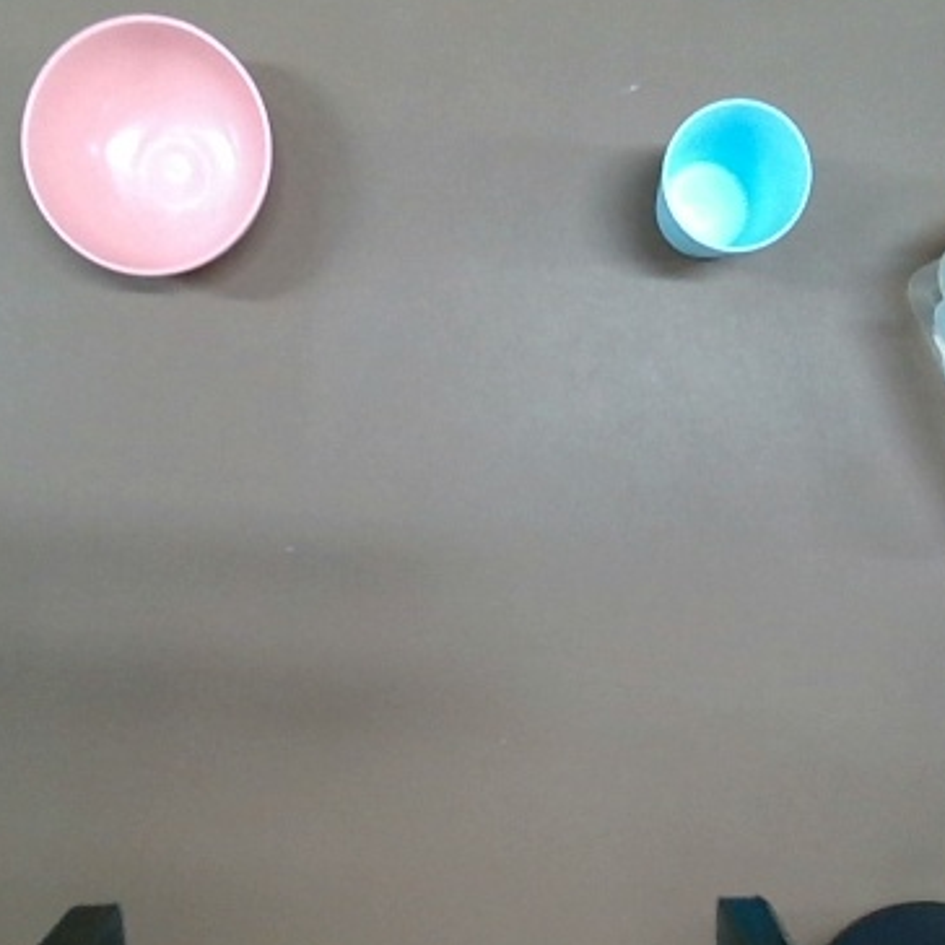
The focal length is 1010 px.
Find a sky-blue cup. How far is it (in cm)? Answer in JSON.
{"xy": [736, 177], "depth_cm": 57.6}
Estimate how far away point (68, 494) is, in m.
0.607
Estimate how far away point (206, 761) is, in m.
0.629
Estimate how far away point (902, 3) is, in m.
0.569
